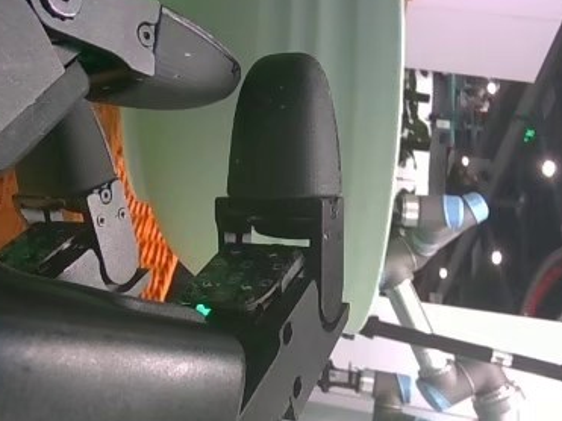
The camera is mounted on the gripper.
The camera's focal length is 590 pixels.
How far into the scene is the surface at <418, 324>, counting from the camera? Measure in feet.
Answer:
approx. 5.3 ft
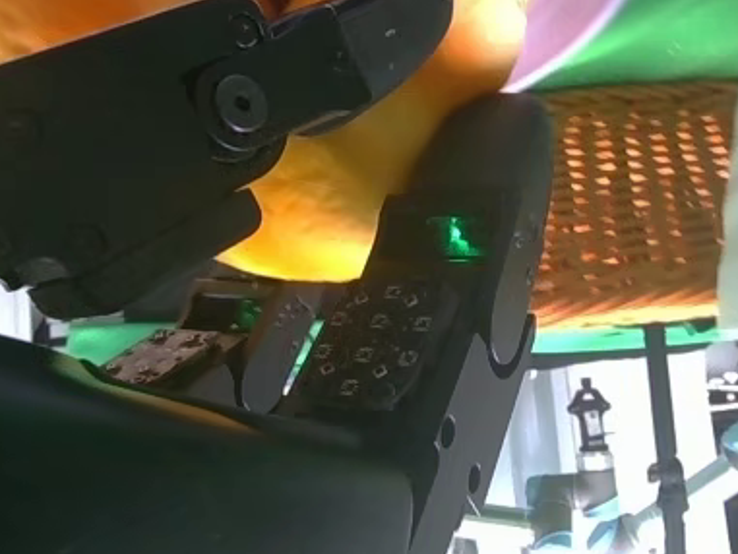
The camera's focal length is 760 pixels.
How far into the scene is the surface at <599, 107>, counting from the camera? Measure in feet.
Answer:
approx. 0.9 ft
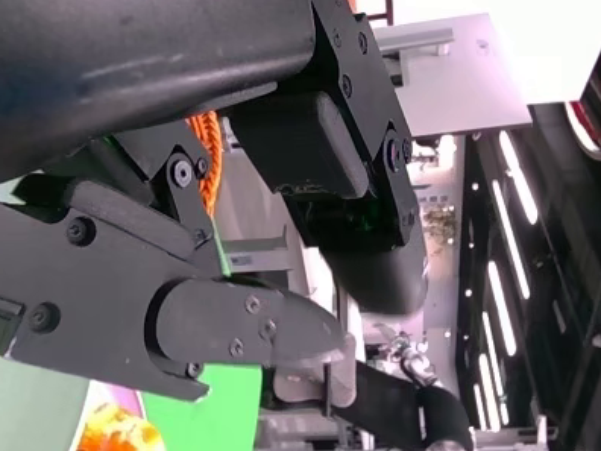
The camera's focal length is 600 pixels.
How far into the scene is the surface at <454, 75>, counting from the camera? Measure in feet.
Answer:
approx. 4.5 ft
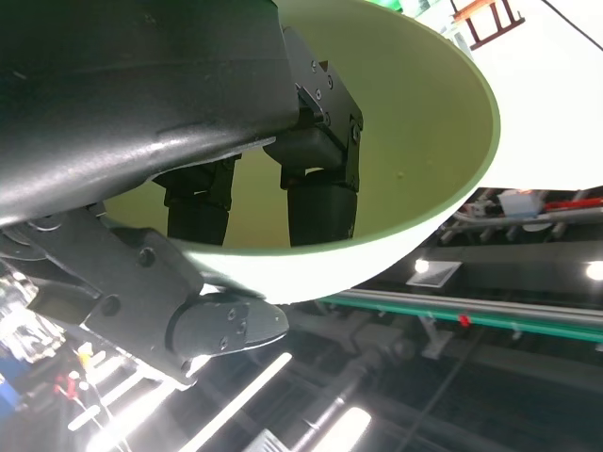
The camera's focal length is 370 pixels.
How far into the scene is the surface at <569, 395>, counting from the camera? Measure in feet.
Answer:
approx. 7.8 ft
